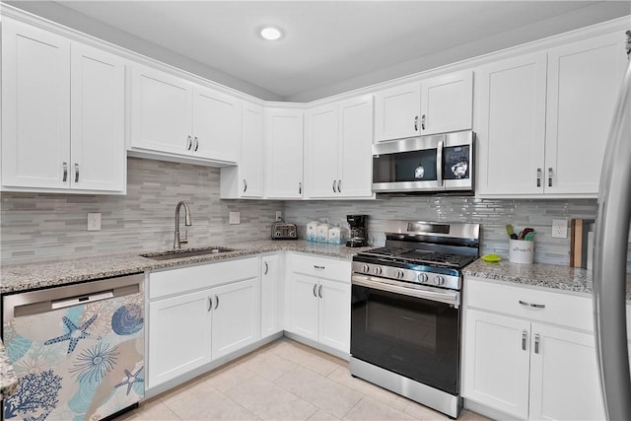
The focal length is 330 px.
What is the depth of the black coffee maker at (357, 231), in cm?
310.9
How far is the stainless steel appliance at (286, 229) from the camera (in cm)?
360.4
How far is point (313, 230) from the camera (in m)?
3.414
